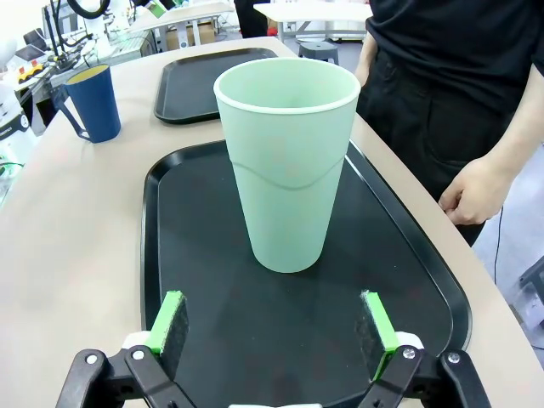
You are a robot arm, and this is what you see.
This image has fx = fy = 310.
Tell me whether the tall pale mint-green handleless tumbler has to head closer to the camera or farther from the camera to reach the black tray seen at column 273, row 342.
farther
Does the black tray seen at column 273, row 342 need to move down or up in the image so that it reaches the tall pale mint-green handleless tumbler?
up
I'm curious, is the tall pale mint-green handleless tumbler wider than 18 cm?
no
